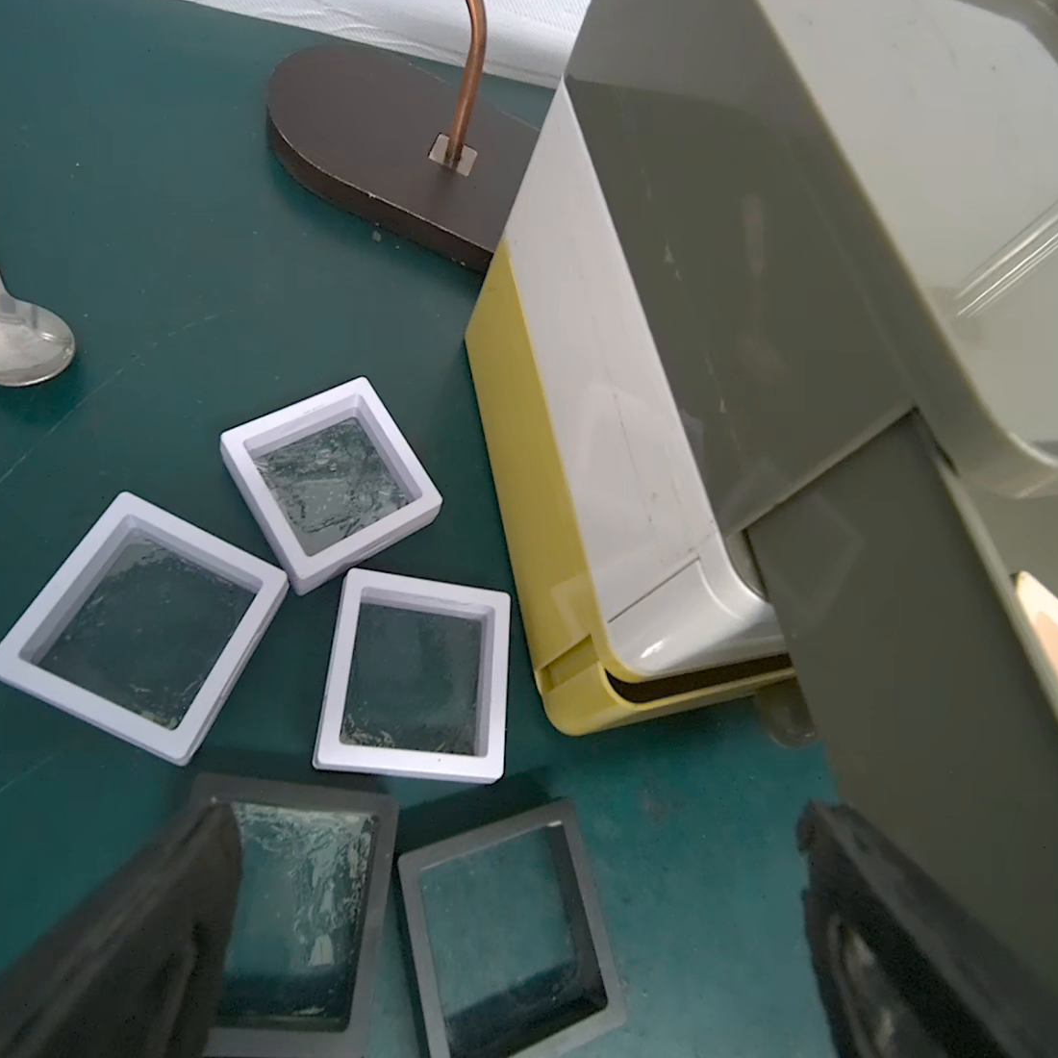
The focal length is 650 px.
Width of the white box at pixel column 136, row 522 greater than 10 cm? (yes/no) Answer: No
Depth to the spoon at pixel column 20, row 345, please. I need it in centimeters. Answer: Approximately 25.6 cm
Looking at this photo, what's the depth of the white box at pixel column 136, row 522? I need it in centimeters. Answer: Approximately 24.1 cm
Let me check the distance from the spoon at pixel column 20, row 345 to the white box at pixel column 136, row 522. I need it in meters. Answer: Approximately 0.086 m
